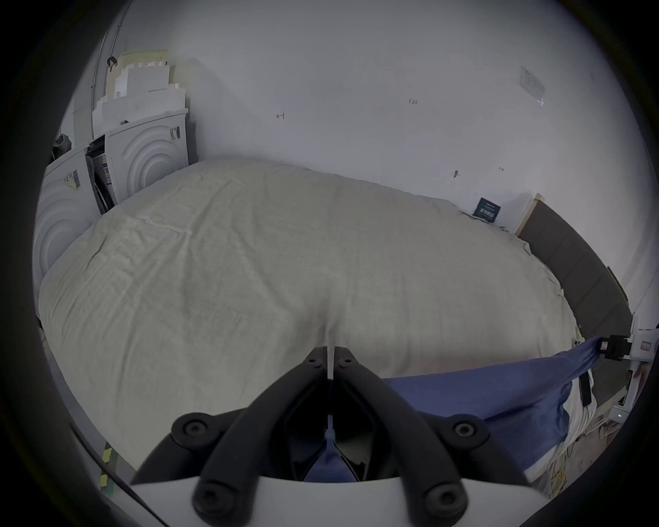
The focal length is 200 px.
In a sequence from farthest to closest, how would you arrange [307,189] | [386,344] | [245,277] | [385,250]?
[307,189]
[385,250]
[245,277]
[386,344]

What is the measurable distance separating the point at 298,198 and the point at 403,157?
0.63 meters

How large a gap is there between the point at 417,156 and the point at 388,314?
88.3 centimetres

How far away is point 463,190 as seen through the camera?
2.888 ft

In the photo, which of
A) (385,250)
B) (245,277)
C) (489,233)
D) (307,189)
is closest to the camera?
(245,277)

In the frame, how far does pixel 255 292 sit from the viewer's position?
316 mm

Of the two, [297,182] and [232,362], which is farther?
[297,182]

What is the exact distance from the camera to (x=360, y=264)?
1.347ft

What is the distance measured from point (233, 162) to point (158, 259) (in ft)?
2.51

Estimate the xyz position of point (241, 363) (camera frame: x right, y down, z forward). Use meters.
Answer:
(-0.122, 0.136, 0.227)

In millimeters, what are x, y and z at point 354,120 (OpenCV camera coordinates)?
(116, -704, 778)

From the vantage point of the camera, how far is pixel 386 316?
324mm

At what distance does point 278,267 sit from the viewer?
36.5 cm

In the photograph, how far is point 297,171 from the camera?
83.6 centimetres

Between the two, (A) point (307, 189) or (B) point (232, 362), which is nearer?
(B) point (232, 362)

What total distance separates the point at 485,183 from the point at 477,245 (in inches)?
21.81

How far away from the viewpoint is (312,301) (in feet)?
1.06

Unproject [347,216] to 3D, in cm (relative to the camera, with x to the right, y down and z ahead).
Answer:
(5.1, -13.9, 55.4)

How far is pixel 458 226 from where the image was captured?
69.1 cm

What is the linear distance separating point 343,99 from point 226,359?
3.499ft

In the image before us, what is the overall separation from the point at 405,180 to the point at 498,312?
2.638 feet

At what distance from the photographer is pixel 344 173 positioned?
0.97 m

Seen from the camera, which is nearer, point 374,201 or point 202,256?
point 202,256
